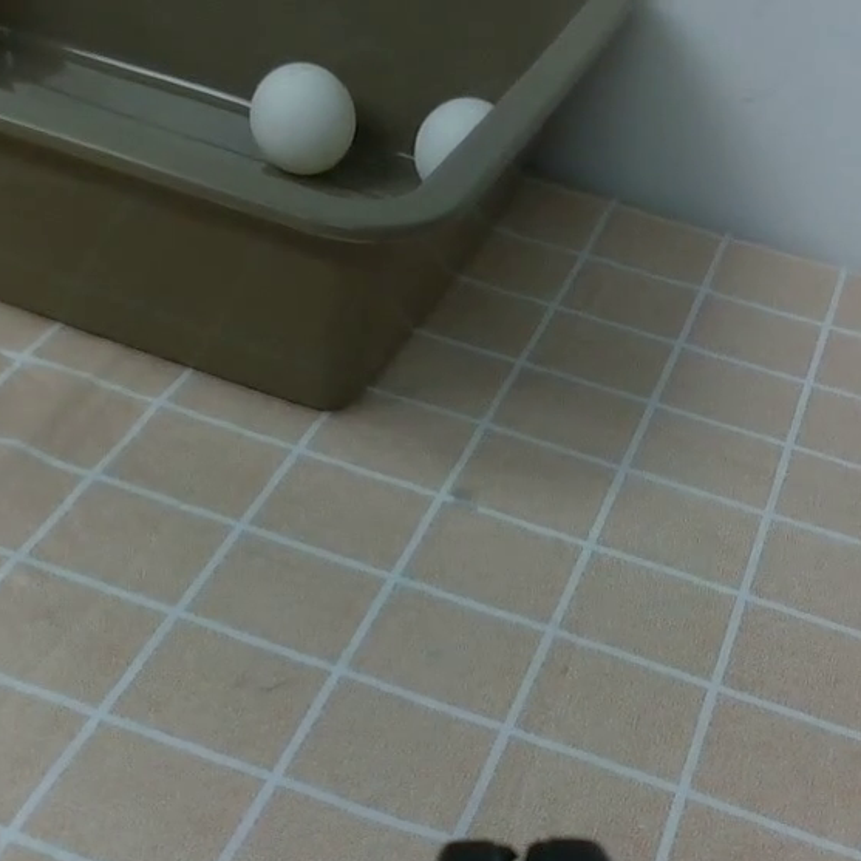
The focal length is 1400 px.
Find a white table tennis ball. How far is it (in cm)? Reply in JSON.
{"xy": [302, 105], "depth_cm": 52.5}
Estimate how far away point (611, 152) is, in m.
0.565
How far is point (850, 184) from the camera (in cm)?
53.6
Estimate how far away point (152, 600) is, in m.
0.382
